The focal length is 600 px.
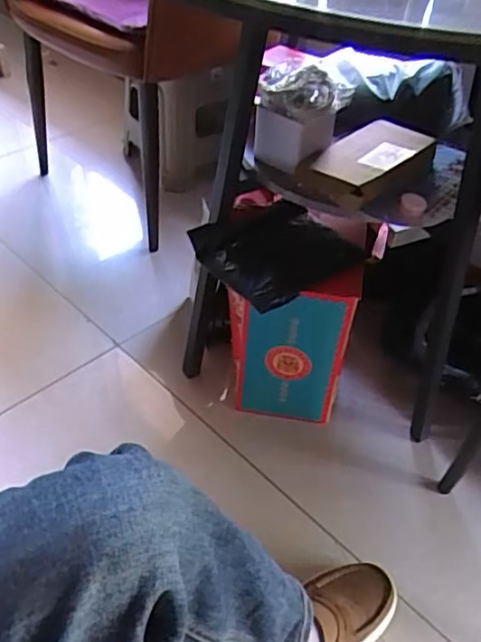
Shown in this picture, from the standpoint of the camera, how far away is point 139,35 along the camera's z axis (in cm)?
103.9

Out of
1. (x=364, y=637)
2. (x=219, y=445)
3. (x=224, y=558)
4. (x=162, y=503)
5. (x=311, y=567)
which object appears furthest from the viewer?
(x=219, y=445)

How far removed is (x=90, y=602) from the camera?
356 mm

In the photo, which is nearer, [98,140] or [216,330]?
[216,330]

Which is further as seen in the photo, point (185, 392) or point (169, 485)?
point (185, 392)

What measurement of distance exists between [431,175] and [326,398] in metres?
0.382

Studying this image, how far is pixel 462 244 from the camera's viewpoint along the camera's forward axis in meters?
0.883

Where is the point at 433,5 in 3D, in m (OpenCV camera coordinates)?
(0.230, -0.375, 0.715)

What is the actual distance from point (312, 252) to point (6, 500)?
1.919 ft

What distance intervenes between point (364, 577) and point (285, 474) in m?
0.214

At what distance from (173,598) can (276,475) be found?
588mm

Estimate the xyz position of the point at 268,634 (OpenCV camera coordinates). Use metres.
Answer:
(0.026, 0.293, 0.559)

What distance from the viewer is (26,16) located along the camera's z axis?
1.150 m

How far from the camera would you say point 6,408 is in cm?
103.1

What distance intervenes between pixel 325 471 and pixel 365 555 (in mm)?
142

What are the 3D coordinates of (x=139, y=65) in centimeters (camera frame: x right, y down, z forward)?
(-18.3, -46.5, 110.9)

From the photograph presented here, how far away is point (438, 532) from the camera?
0.896m

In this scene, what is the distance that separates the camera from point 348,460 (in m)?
0.971

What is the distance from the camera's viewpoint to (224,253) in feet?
2.876

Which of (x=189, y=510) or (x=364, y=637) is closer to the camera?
(x=189, y=510)

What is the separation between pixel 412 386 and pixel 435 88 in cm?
49.1

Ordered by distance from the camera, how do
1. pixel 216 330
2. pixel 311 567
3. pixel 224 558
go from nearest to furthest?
pixel 224 558, pixel 311 567, pixel 216 330

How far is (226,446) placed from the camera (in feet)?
3.263
